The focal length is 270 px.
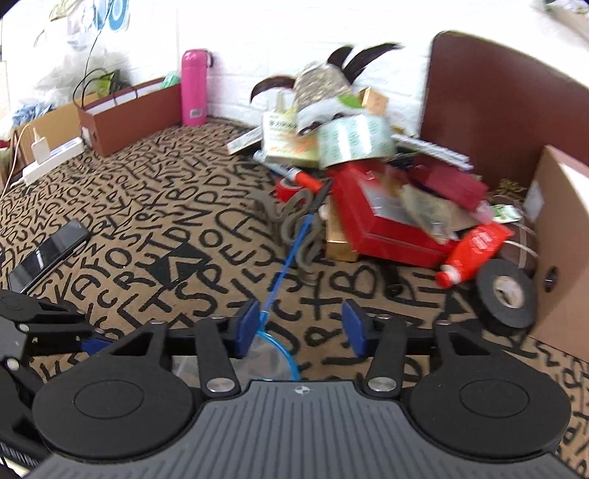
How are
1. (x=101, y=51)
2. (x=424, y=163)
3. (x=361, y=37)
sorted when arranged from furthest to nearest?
(x=101, y=51) > (x=361, y=37) > (x=424, y=163)

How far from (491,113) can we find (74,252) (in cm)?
60.8

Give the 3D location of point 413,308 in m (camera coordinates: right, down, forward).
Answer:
(0.097, 0.060, 0.221)

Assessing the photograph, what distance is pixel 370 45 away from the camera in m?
0.374

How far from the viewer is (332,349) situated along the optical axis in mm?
192

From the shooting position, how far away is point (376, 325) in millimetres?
97

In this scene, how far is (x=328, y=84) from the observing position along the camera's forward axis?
289mm

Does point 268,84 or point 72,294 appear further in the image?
point 268,84

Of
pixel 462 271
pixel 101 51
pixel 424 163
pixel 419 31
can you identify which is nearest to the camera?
pixel 462 271

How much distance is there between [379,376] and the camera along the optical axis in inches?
2.31

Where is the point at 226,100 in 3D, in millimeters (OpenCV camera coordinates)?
(-186, -345, 606)

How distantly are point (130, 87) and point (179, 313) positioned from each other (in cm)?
73.0

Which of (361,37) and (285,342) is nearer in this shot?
(285,342)

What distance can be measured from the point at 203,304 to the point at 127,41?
1.085 m

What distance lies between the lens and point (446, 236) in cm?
18.1

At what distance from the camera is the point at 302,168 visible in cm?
34.7

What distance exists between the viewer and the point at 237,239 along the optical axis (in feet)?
0.927

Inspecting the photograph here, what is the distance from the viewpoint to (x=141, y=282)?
0.753ft

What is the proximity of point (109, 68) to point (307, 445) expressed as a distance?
4.560ft

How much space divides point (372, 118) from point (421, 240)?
134 mm

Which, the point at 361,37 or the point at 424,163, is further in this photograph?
the point at 361,37

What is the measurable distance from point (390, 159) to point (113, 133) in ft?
1.854

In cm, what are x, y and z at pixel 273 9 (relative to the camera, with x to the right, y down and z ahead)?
(-5.7, -46.4, 41.1)
